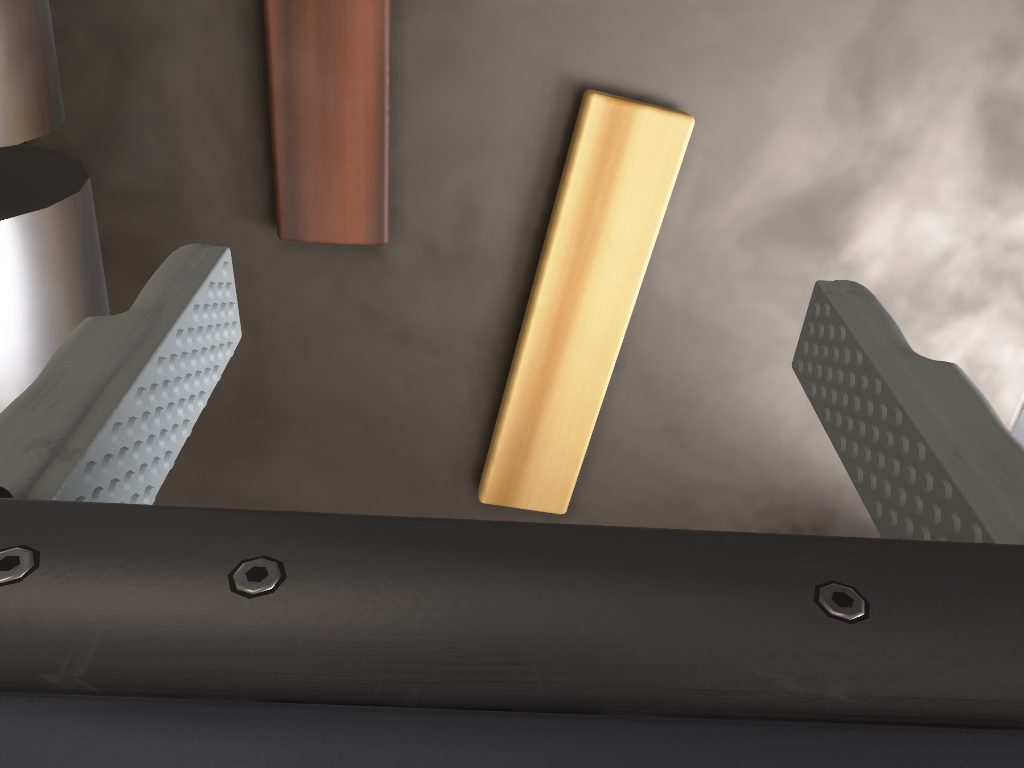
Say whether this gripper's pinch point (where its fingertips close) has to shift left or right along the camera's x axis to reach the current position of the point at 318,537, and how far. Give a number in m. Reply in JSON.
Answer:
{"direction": "left", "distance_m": 0.020}

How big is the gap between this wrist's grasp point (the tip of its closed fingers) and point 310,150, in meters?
0.226

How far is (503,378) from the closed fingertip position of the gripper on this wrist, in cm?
26.7

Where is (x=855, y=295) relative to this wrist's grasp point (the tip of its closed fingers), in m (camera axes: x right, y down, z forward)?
(0.061, -0.001, -0.011)

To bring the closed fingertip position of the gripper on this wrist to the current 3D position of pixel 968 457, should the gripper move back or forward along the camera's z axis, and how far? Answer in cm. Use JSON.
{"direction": "back", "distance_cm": 5.1}

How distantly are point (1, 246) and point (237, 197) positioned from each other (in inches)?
5.39

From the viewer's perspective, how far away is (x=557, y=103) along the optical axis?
36.6cm

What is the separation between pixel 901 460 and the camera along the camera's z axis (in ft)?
0.405

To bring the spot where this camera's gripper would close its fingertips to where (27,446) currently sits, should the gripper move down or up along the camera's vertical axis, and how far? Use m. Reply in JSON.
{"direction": "down", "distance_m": 0.023}

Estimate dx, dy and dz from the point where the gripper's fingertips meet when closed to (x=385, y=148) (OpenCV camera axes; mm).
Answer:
(-56, -86, 193)

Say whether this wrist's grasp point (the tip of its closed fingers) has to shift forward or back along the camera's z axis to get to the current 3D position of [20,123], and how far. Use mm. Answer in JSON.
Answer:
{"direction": "forward", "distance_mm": 85}

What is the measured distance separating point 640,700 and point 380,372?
14.52 inches

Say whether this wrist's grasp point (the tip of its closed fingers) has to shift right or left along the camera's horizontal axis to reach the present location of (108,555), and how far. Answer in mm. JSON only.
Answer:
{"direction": "left", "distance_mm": 37}

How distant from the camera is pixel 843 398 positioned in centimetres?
14.3

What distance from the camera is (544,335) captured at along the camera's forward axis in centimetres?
40.6

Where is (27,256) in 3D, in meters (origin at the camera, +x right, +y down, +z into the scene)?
(-0.149, -0.039, 0.256)

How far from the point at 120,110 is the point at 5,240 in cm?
12.8

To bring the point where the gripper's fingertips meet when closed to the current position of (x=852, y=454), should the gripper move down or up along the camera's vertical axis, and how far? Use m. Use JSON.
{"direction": "down", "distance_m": 0.027}

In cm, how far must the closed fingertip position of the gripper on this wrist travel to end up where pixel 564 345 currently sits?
24.7

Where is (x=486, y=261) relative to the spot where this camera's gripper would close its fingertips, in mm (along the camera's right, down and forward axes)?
(-14, -44, 235)
